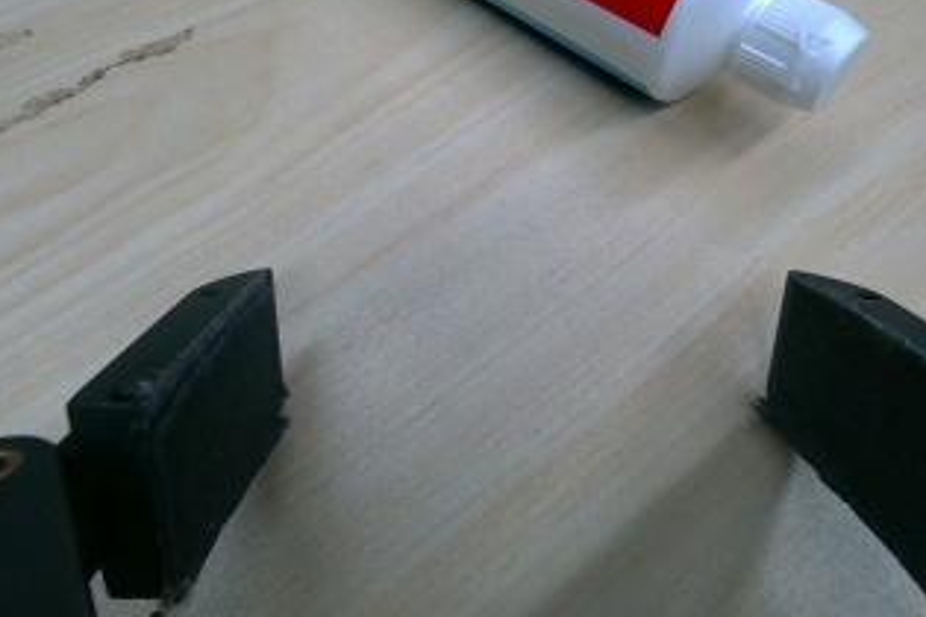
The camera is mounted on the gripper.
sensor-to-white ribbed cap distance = 0.107 meters
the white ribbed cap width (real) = 0.019 meters
